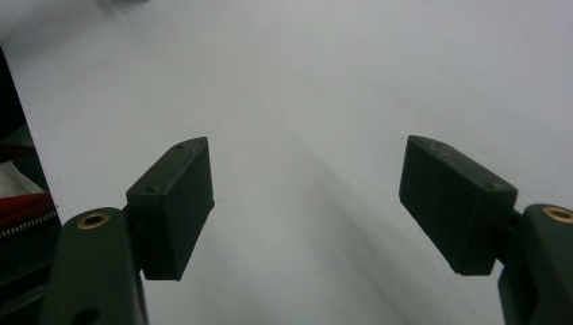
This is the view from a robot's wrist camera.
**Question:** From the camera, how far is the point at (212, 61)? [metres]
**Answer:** 0.239m

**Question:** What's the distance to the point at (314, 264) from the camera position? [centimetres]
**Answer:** 14.2cm

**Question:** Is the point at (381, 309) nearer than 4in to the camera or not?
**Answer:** no

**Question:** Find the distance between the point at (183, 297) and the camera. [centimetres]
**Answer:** 14.7cm

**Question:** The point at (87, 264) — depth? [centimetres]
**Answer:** 5.8cm

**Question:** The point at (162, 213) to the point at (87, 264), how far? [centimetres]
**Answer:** 1.8cm

